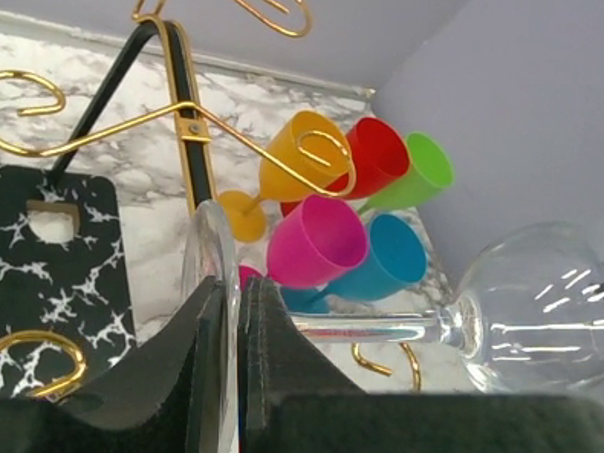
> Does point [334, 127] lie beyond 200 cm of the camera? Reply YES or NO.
NO
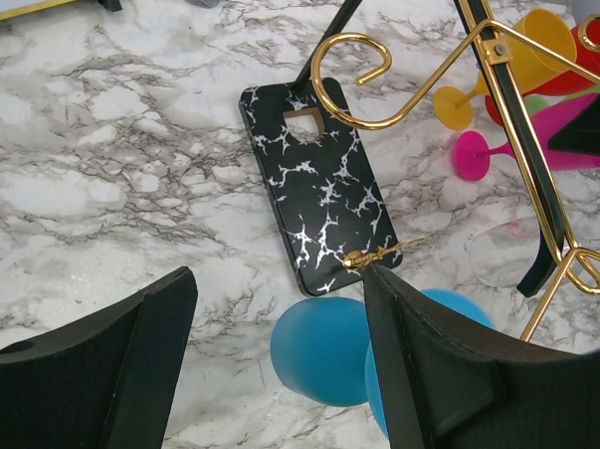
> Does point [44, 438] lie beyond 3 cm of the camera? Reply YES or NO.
YES
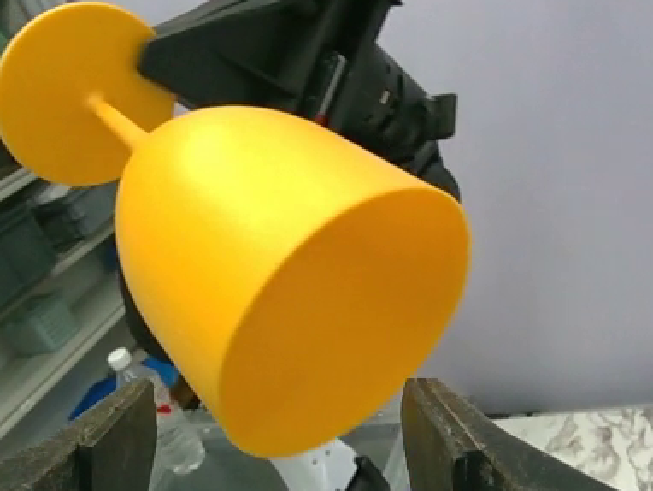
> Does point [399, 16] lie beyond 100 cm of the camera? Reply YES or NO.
NO
